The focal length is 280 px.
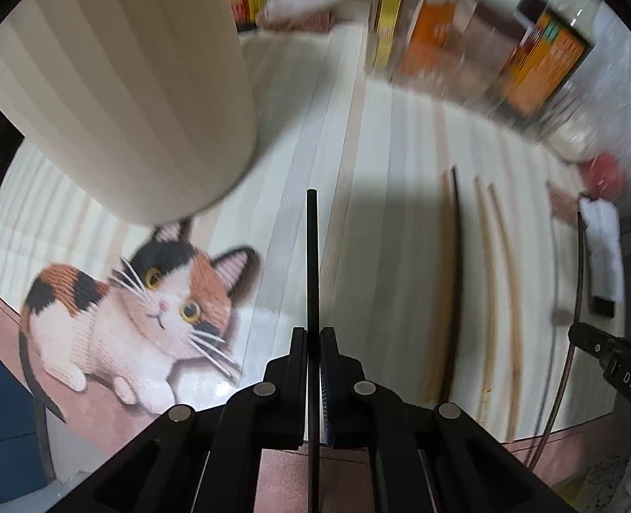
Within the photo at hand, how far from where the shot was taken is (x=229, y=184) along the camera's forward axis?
190 millimetres

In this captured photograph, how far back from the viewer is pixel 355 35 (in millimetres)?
265

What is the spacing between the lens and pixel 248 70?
23.7cm

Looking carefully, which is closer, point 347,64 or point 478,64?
point 478,64

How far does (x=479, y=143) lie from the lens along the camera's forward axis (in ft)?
0.739

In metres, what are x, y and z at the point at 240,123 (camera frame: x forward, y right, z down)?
(0.164, -0.050, -0.090)

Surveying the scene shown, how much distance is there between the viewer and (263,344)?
171 mm

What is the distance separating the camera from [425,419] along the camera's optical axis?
2.53 inches

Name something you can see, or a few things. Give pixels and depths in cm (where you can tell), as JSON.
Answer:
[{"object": "black chopstick", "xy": [311, 250]}, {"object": "cream utensil holder", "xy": [130, 94], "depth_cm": 8.1}, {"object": "cat mat", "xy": [139, 308], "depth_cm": 17.2}]

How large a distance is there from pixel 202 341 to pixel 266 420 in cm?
12.2

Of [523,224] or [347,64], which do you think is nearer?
[523,224]

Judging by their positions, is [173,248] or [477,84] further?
[477,84]

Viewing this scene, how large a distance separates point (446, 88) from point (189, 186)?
0.263m

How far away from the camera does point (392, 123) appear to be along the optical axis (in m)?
0.224

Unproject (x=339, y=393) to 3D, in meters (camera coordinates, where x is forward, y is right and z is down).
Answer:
(0.076, 0.007, 0.042)

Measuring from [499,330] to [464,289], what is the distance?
4.9cm

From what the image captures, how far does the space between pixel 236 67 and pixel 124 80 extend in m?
0.079

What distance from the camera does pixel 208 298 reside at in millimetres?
177
